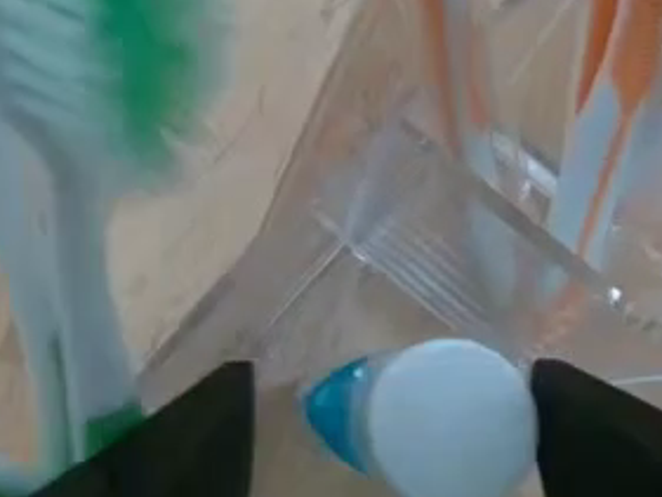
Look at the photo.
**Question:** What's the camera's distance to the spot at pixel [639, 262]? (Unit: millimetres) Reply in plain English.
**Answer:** The spot at pixel [639, 262] has a depth from the camera of 199 millimetres.

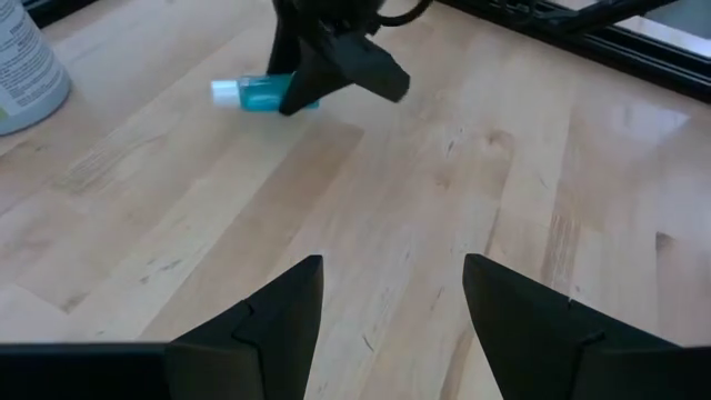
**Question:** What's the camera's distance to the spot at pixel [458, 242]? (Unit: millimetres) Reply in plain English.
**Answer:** The spot at pixel [458, 242] has a depth from the camera of 292 millimetres.

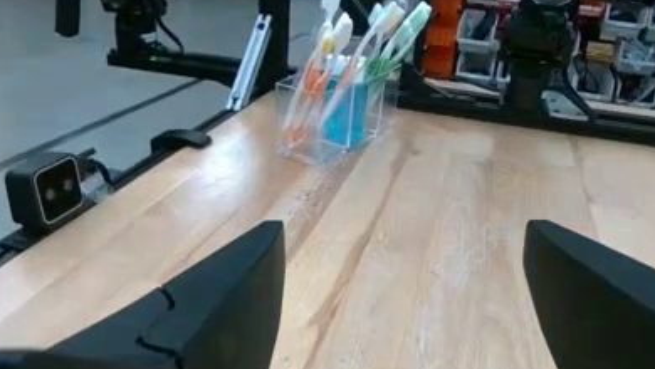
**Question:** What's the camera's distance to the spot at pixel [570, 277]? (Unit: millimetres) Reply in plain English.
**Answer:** The spot at pixel [570, 277] has a depth from the camera of 87 millimetres.

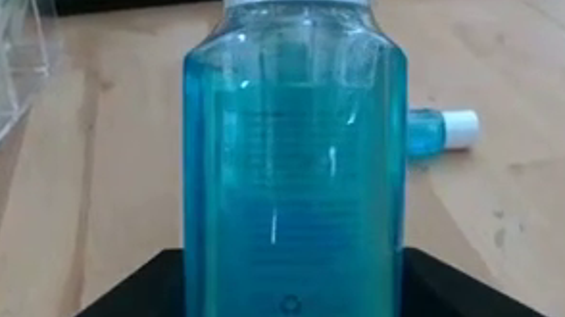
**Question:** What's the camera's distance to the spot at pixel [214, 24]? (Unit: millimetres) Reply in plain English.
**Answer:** The spot at pixel [214, 24] has a depth from the camera of 552 millimetres.

